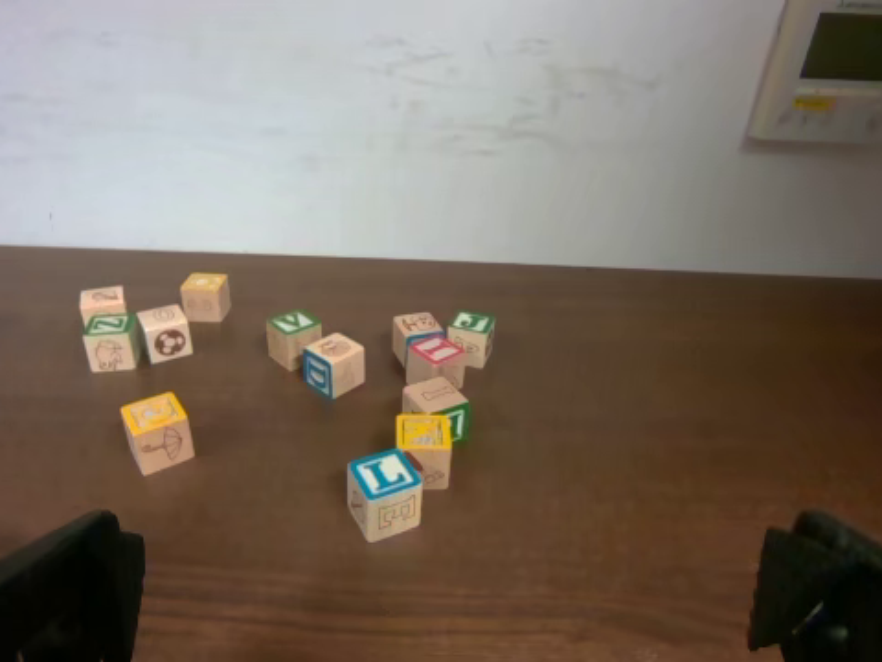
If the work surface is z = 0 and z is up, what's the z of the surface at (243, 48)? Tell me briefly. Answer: The surface at (243, 48) is 19.6 cm above the work surface.
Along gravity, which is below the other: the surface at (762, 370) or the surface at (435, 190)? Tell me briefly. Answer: The one that's lower is the surface at (762, 370).
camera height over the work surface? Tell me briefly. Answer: The lens's height over the work surface is 24.7 cm.
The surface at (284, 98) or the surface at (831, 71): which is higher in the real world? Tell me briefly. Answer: The one that's higher is the surface at (831, 71).
